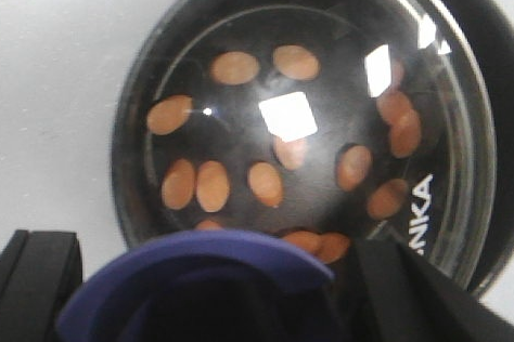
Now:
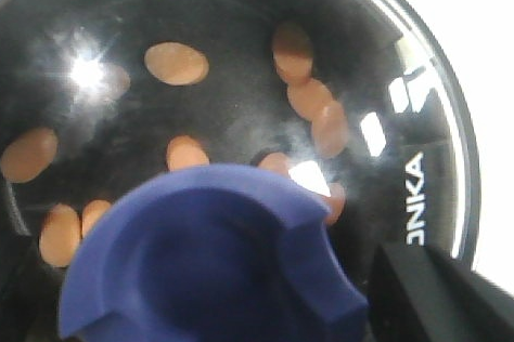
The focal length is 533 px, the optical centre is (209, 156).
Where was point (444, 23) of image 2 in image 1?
hidden
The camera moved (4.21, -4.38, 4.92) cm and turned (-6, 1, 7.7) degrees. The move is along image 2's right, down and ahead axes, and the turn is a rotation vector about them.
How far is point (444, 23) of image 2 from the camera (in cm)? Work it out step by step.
Same point in image 1: hidden, so can't triangulate
Estimated depth ≈ 23.5 cm
